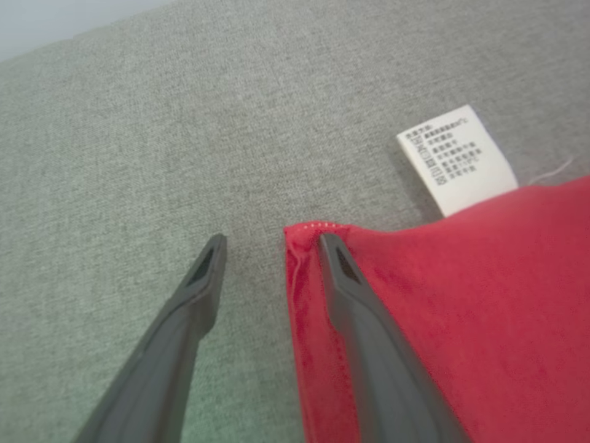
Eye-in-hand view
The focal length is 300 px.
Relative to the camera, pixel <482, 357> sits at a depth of 93 millimetres.
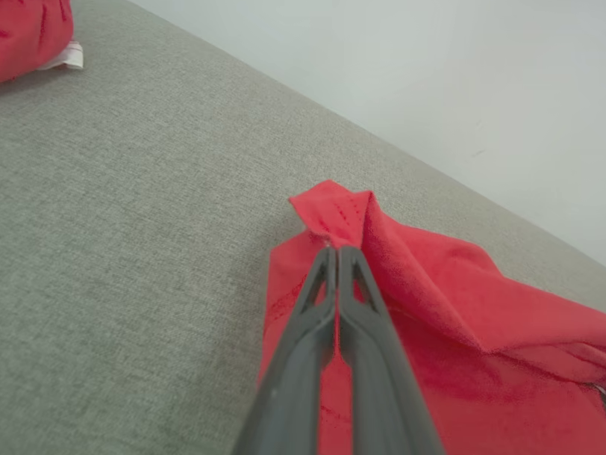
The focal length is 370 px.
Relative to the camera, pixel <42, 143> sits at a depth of 184 millimetres.
